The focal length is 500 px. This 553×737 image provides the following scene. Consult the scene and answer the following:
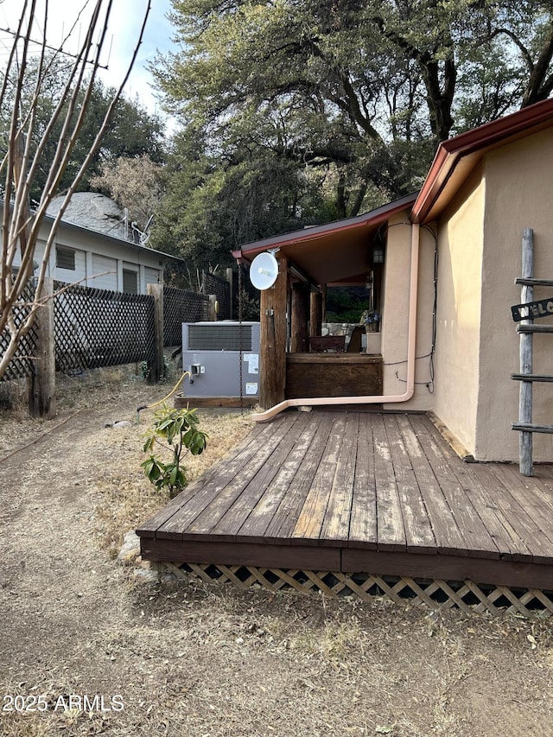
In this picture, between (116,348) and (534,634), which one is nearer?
(534,634)

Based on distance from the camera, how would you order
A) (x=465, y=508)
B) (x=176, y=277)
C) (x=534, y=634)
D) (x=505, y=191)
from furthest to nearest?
(x=176, y=277)
(x=505, y=191)
(x=465, y=508)
(x=534, y=634)

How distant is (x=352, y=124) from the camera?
12.2 meters

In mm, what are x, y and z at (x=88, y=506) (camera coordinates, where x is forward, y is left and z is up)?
(3531, 1322, -972)

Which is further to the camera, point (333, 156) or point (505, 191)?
point (333, 156)

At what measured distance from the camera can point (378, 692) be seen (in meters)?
1.78

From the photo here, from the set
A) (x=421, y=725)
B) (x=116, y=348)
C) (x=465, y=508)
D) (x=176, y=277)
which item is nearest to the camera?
(x=421, y=725)

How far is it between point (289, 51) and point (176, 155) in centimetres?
497

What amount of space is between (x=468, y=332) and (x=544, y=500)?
142cm

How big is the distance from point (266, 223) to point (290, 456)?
460 inches

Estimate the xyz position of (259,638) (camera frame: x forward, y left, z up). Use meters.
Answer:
(2.07, 0.07, -1.12)

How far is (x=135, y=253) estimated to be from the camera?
12.3m

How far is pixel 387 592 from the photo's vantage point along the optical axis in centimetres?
230

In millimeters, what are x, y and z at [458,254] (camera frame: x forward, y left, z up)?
(4180, -1514, 949)

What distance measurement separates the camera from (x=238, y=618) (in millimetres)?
2199

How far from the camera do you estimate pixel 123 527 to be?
3.10 meters

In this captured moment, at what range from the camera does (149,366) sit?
9.20 m

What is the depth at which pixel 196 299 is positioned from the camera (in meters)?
11.6

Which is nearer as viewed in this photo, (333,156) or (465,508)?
(465,508)

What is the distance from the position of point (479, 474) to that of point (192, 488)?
181 cm

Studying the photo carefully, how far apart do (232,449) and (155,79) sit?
11907mm

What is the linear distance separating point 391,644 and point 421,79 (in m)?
12.8

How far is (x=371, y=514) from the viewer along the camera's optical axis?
101 inches
